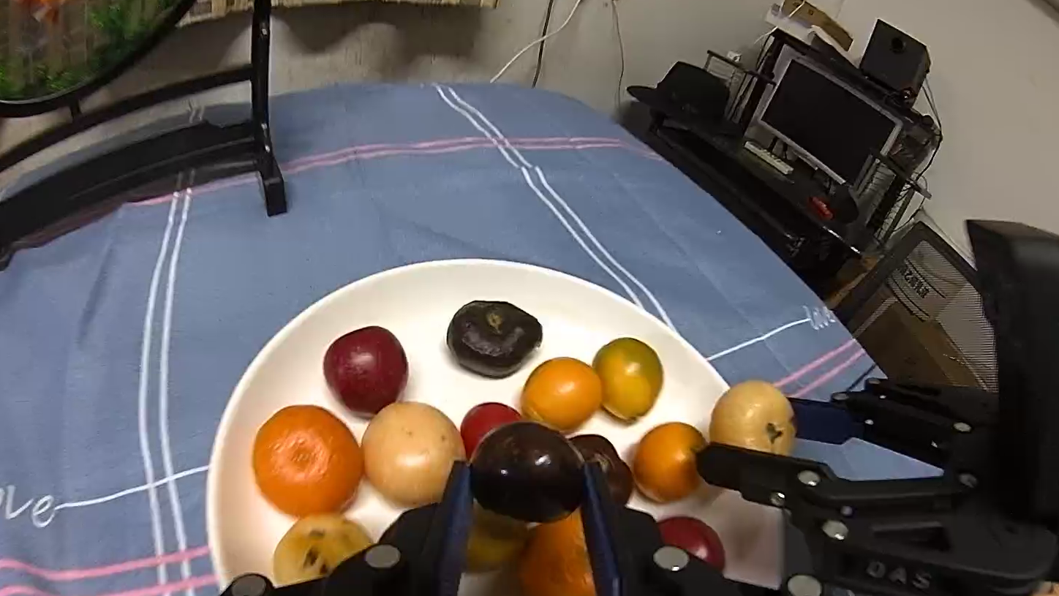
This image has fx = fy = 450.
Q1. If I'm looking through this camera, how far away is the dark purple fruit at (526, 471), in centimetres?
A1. 10.6 cm

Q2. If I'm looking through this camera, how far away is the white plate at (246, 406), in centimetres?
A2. 16.1 cm

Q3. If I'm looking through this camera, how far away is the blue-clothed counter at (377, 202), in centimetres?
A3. 31.9 cm

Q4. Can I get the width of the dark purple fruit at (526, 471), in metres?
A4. 0.029 m

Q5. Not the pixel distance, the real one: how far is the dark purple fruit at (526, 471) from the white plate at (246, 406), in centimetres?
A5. 12.9 cm

